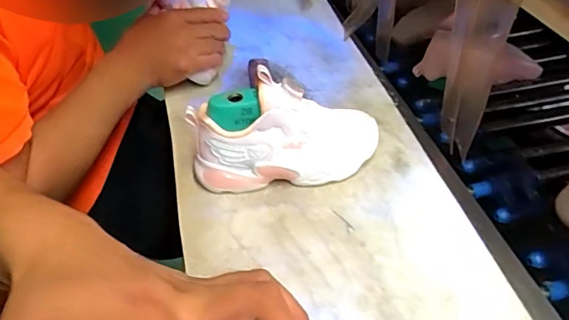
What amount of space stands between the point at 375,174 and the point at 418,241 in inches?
3.77

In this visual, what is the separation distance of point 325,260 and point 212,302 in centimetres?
20.8

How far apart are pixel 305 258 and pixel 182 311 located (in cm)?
21.2

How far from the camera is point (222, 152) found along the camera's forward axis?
483 mm

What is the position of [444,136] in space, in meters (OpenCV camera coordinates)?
(0.209, -0.030, 0.644)

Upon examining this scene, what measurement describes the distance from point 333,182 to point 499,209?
0.635 feet

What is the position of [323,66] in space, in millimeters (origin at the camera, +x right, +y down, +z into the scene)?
(55, -133, 703)

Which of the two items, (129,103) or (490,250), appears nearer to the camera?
(490,250)

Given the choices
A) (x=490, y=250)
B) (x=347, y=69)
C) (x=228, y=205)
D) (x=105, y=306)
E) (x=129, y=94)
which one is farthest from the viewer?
(x=347, y=69)

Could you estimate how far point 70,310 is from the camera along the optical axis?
0.229m

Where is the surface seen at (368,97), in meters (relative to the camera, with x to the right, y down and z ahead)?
(0.109, -0.081, 0.641)

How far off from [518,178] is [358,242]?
229 millimetres

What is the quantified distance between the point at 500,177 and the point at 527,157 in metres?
0.059

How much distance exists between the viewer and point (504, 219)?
21.43 inches

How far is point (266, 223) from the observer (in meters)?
0.478

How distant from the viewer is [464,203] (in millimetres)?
496

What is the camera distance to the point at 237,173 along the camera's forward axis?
19.56 inches

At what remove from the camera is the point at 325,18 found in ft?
2.664

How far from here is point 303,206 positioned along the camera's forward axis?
1.625ft

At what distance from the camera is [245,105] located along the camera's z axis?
478mm

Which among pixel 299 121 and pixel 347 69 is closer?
pixel 299 121

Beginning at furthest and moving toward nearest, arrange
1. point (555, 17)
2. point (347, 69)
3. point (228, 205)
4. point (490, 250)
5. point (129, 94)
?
point (347, 69), point (129, 94), point (228, 205), point (490, 250), point (555, 17)

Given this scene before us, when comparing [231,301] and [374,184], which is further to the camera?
[374,184]
